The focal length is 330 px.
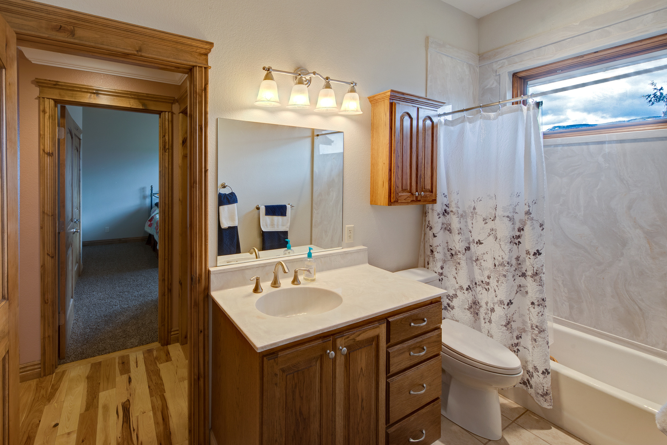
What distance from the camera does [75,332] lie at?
2.88 metres

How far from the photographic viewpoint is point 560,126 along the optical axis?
2486 millimetres

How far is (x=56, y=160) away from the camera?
7.35ft

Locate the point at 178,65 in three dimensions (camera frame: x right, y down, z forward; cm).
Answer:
(-73, -74, 153)

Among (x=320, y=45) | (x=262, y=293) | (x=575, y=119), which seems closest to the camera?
(x=262, y=293)

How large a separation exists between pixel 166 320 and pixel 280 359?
1974 mm

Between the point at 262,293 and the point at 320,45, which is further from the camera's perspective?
the point at 320,45

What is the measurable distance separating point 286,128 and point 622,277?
2305 millimetres

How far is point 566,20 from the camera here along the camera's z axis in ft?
7.86

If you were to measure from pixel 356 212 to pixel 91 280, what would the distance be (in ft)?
13.4

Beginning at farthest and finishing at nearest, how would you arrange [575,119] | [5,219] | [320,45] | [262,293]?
[575,119], [320,45], [262,293], [5,219]

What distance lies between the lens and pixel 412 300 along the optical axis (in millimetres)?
1581

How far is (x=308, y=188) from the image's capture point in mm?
2016

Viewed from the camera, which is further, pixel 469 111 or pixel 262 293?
pixel 469 111

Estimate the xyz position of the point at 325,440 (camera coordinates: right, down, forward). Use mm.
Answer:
(-37, 866, 1319)

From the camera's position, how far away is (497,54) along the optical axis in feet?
9.10

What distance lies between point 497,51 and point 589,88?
76cm

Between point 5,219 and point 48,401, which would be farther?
point 48,401

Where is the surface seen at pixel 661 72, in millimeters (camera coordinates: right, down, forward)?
(1981, -911, 2101)

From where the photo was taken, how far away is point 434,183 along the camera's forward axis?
2452mm

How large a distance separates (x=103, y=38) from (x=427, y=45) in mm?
2124

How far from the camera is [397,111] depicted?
2154 millimetres

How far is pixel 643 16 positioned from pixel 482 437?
2677 mm
